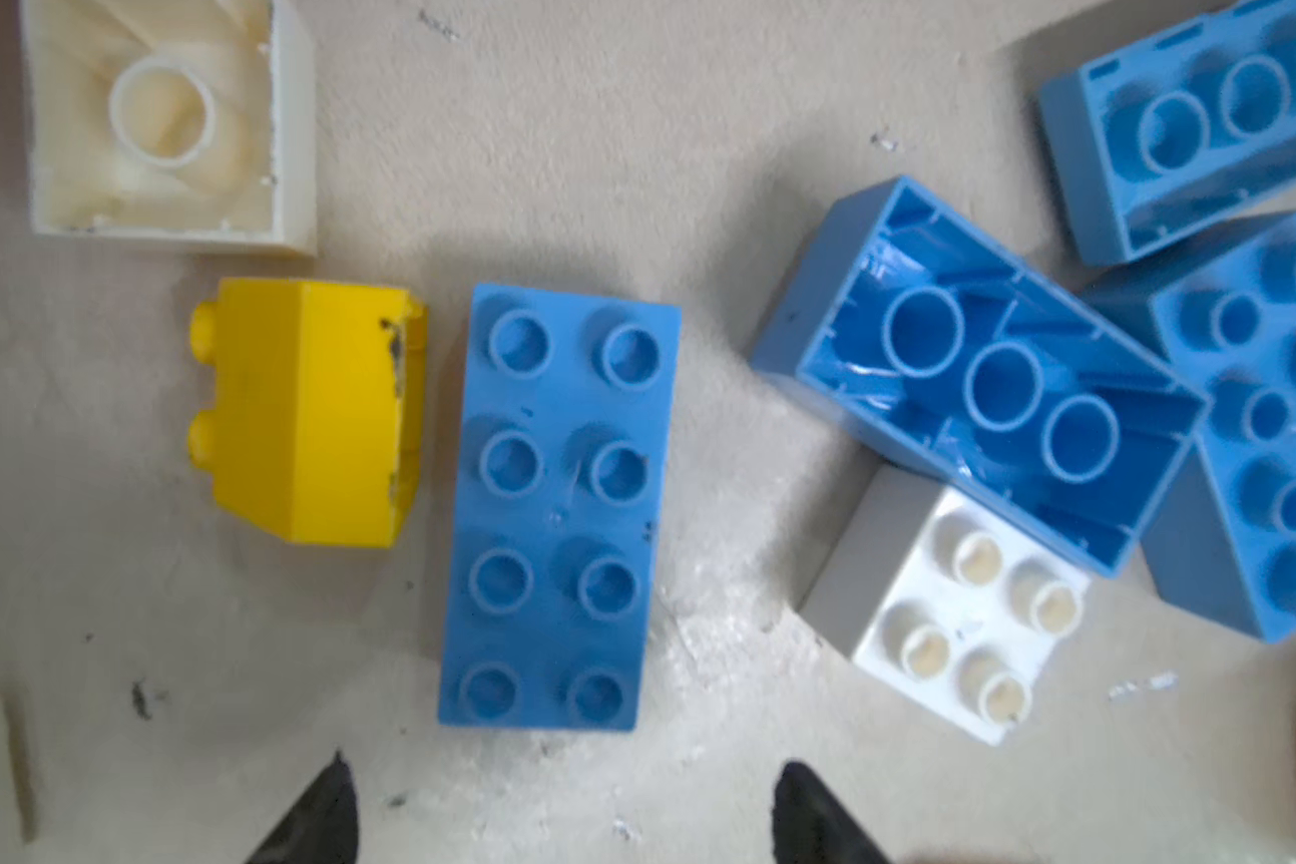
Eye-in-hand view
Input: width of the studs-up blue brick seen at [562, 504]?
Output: 3.1 centimetres
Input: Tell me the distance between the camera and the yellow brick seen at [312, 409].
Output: 8.5 centimetres
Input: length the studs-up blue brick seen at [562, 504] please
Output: 6.3 centimetres
